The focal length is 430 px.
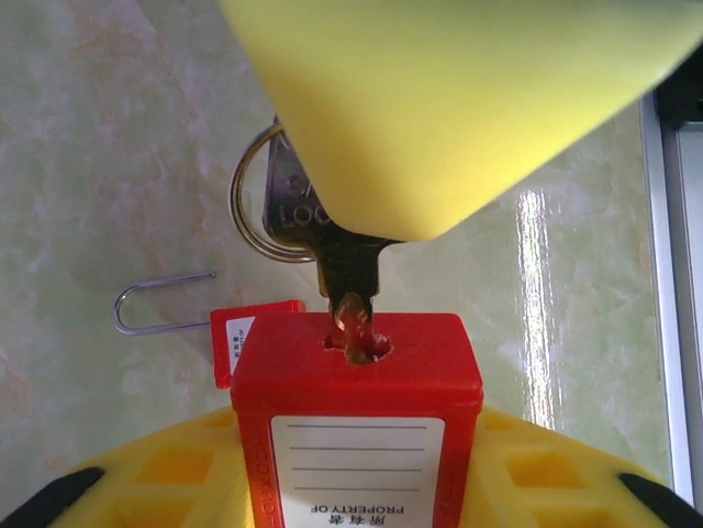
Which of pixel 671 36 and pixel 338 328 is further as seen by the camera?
pixel 338 328

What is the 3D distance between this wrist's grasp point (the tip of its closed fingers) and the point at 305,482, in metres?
0.03

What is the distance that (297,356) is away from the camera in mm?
69

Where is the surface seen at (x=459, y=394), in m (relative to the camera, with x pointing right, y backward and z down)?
(0.016, -0.064, 0.019)

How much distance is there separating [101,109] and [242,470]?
0.26 metres

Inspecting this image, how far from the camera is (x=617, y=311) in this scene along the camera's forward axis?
22.6 cm

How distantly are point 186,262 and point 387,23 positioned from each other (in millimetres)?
225

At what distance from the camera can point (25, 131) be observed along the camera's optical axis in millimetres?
251

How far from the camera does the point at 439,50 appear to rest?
0.03m

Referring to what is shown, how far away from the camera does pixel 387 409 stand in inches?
2.54

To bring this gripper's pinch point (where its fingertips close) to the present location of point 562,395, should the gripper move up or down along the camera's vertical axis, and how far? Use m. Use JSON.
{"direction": "down", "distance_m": 0.038}

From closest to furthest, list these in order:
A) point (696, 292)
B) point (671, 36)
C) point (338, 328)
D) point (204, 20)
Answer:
point (671, 36), point (338, 328), point (696, 292), point (204, 20)

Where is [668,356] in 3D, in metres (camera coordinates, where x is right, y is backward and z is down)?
(0.164, -0.221, 0.048)

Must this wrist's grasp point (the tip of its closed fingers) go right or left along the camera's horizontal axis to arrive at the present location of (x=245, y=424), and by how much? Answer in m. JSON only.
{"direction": "left", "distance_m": 0.017}

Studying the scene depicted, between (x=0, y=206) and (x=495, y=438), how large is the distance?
290 mm

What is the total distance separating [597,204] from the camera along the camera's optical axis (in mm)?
234

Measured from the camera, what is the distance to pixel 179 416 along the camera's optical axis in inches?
8.88

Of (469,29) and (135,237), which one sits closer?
(469,29)

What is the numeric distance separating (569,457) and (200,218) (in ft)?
0.71

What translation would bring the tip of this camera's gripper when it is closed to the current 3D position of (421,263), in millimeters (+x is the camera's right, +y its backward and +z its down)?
(36, -138, -30)

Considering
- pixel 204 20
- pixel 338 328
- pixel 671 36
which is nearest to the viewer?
pixel 671 36

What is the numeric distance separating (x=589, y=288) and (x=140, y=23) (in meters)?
0.30

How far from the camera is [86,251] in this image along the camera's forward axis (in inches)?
9.44

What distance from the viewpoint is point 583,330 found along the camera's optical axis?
0.23 meters

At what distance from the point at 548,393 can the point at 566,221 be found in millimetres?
92

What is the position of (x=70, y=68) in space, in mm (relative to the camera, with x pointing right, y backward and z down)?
(-168, -256, -116)

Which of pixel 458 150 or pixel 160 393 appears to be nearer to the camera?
pixel 458 150
